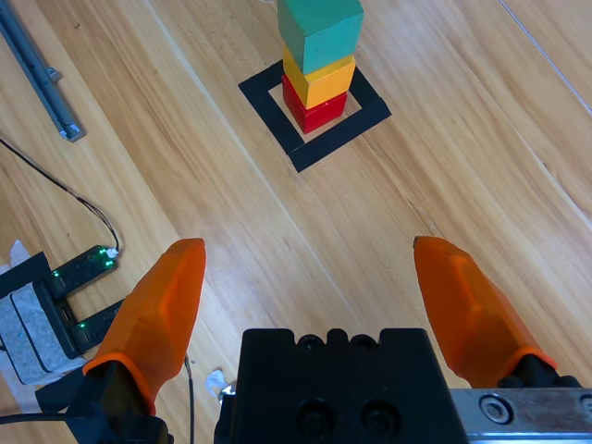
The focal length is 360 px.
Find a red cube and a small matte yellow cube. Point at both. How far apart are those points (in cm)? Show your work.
Red cube: at (313, 117), depth ≈ 30.6 cm
Small matte yellow cube: at (327, 82), depth ≈ 26.4 cm
Difference across the image ≈ 1.6 cm
Depth difference = 30.6 - 26.4 = 4.2 cm
Total distance = sqrt(difference across the image^2 + depth difference^2) = sqrt(1.6^2 + 4.2^2) = 4.5 cm
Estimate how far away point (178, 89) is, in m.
0.34
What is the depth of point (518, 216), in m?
0.32
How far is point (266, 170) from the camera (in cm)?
32.6
